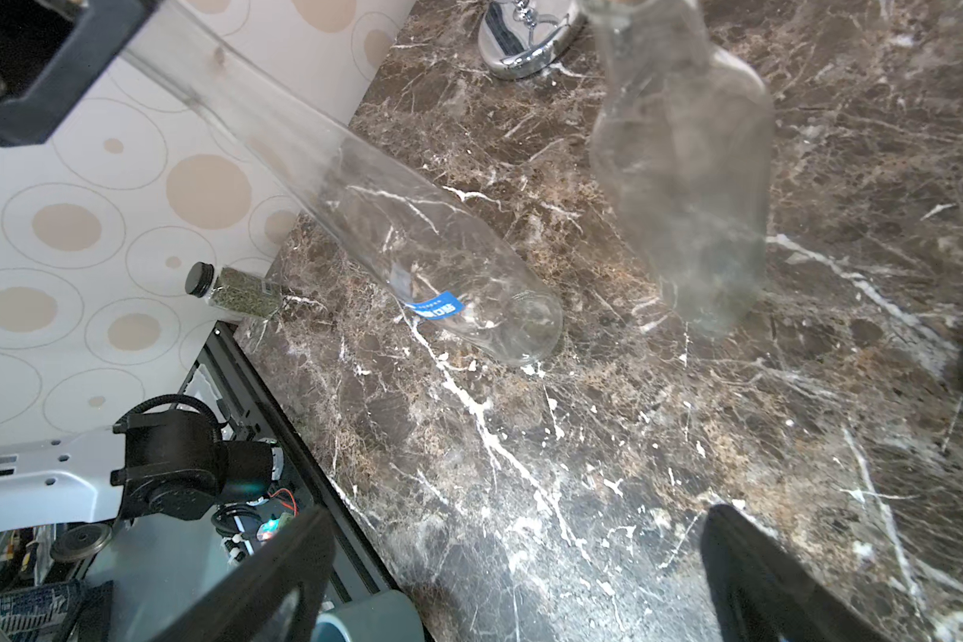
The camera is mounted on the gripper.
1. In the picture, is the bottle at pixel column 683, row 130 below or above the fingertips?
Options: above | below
above
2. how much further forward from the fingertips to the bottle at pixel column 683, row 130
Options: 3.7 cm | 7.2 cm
7.2 cm
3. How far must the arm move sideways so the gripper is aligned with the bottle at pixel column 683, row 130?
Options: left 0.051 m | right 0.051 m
right 0.051 m
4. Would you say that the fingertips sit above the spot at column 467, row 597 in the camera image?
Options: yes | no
yes
